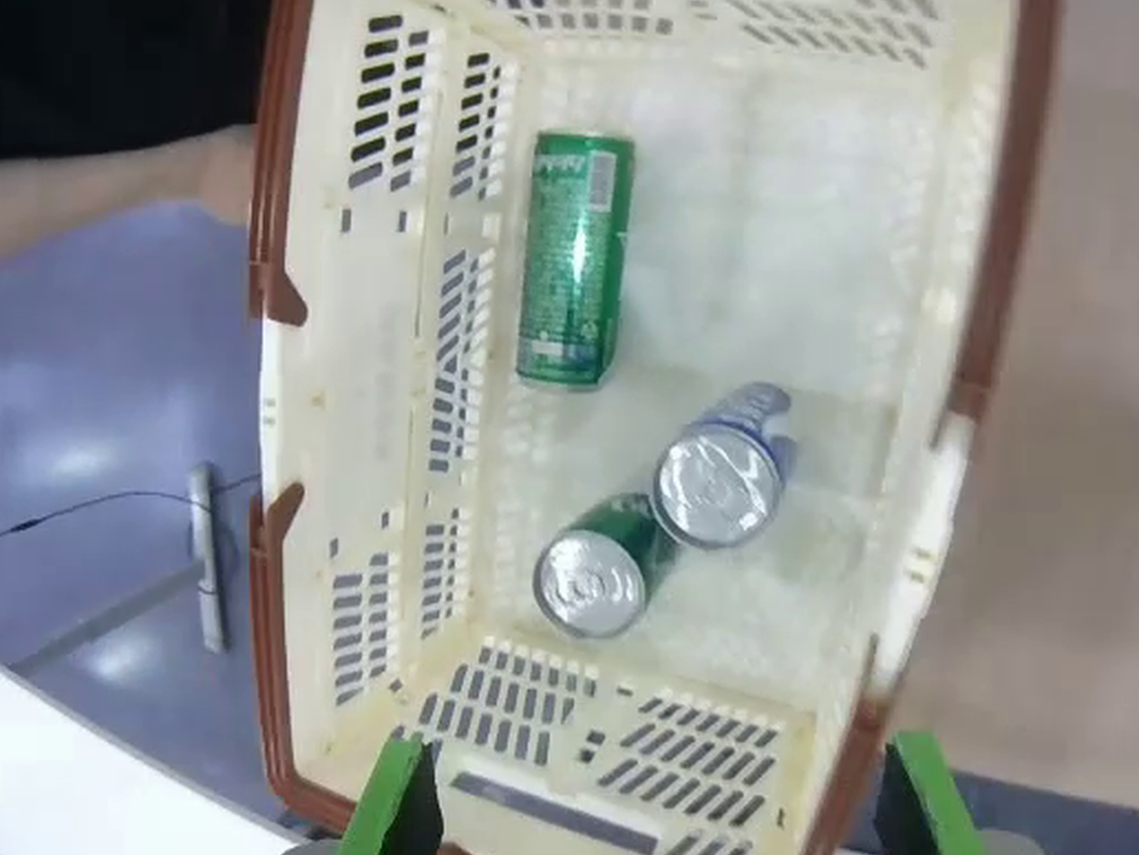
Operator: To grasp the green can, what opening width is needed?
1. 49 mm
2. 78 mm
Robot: 1.
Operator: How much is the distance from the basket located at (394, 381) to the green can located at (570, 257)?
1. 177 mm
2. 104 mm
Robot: 2.
